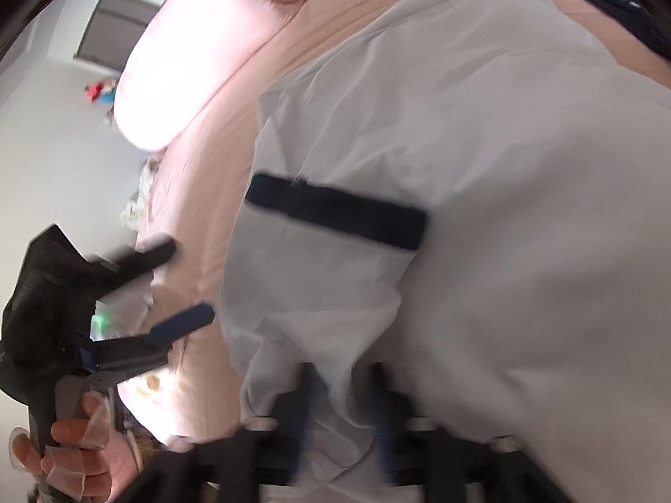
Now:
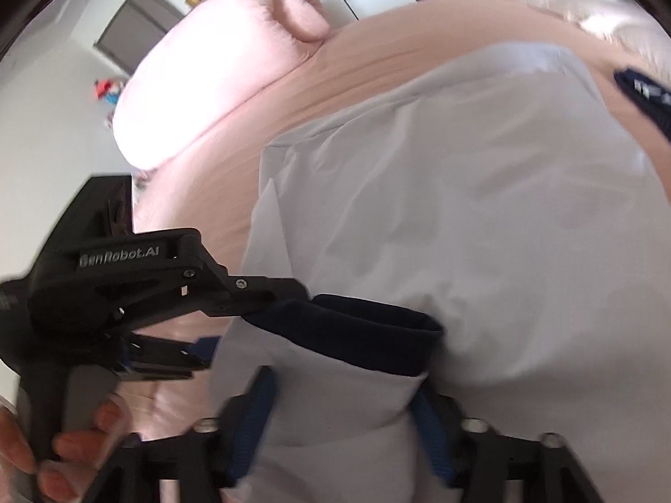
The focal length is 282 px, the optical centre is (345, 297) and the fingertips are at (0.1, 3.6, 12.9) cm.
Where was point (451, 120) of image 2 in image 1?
[411, 41]
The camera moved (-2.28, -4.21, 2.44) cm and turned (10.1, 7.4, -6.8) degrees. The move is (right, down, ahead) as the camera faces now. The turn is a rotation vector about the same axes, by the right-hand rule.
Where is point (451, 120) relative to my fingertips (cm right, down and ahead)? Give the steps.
Match in image 1: (411, 41)
Lens distortion: too large to triangulate
Depth ≈ 17.2 cm
Right of the camera ≈ 8.0 cm
Down from the camera ≈ -13.4 cm
Offset = (right, down, depth) - fingertips = (8.0, -13.4, 17.2) - (0.1, 3.6, 12.9) = (7.9, -17.0, 4.3) cm
If I closed now, would that point be between the fingertips? no
